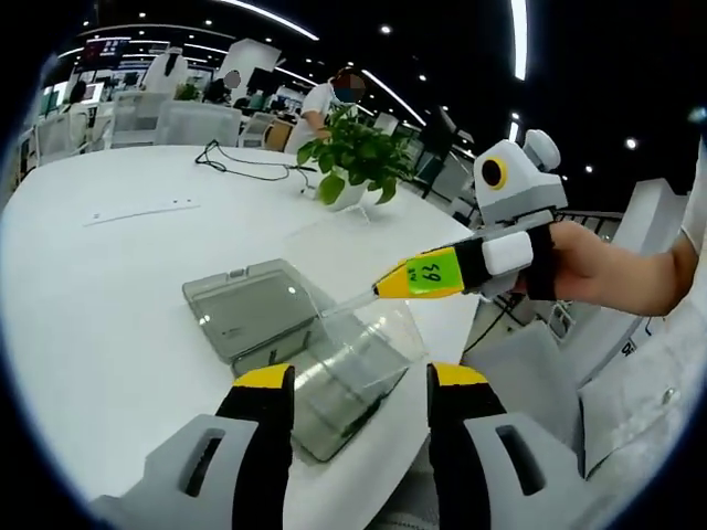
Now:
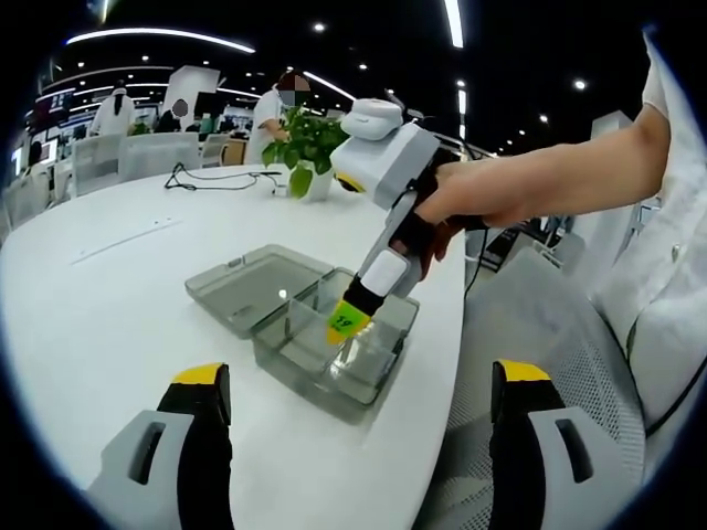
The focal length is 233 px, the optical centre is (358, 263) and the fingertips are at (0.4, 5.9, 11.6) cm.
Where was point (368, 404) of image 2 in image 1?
[323, 462]
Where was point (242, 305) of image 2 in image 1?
[234, 325]
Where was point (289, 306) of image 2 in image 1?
[280, 337]
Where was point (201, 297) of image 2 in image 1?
[195, 304]
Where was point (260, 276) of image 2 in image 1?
[260, 293]
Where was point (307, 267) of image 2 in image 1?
[308, 295]
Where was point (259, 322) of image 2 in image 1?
[246, 350]
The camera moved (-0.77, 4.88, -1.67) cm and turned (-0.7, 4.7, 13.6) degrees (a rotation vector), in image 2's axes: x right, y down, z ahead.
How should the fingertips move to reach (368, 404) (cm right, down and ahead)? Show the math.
Match in image 1: (323, 462)
Lens distortion: too large to triangulate
Depth by eye ≈ 14.0 cm
Right of the camera ≈ 0.7 cm
Down from the camera ≈ 9.8 cm
Offset = (right, down, depth) - fingertips = (0.7, 9.8, 14.0) - (0.4, 5.9, 11.6) = (0.3, 3.9, 2.4) cm
Between the fingers? no
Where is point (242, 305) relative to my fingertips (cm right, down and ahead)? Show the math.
Match in image 1: (234, 325)
Lens distortion: too large to triangulate
Depth by eye ≈ 21.8 cm
Right of the camera ≈ -12.1 cm
Down from the camera ≈ 4.3 cm
Offset = (right, down, depth) - fingertips = (-12.1, 4.3, 21.8) - (0.4, 5.9, 11.6) = (-12.5, -1.6, 10.2) cm
Between the fingers? no
